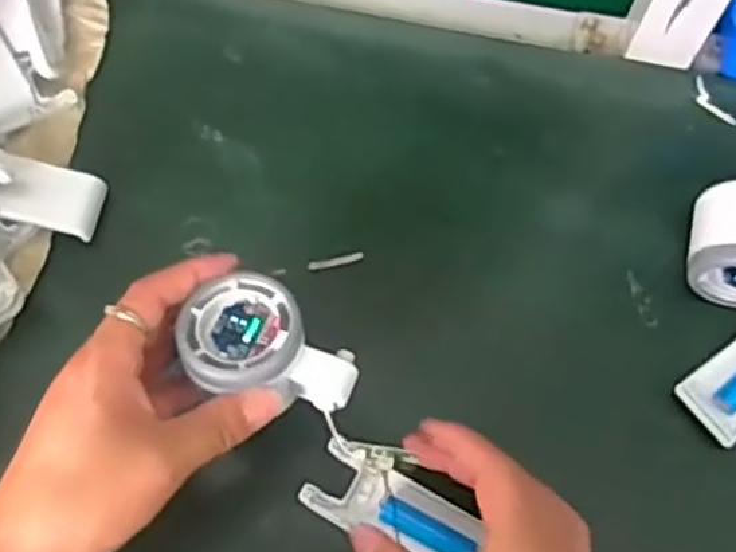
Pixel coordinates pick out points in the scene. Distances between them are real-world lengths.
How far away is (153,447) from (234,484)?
13.1cm

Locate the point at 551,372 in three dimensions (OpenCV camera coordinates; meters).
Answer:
(0.103, 0.054, 0.521)

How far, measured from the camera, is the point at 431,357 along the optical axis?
1.713ft

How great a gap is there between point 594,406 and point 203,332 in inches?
9.06

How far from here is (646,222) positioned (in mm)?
540

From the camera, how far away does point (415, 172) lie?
545 millimetres

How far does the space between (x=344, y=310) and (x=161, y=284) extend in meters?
0.141

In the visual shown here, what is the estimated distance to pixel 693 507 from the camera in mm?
481

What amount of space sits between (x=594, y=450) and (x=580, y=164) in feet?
0.563

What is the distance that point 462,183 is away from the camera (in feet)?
1.794

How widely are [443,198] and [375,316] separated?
0.085m

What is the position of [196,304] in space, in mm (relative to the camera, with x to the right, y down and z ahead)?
(-81, 13, 416)

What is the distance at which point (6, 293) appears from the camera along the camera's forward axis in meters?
0.474

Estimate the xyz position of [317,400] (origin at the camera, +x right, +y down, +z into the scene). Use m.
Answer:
(-0.024, 0.057, 0.415)

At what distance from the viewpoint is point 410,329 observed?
0.524 meters

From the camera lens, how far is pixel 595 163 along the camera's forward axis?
1.818 feet

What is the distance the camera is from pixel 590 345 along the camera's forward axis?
52.2 centimetres

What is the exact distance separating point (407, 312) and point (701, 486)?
0.589ft
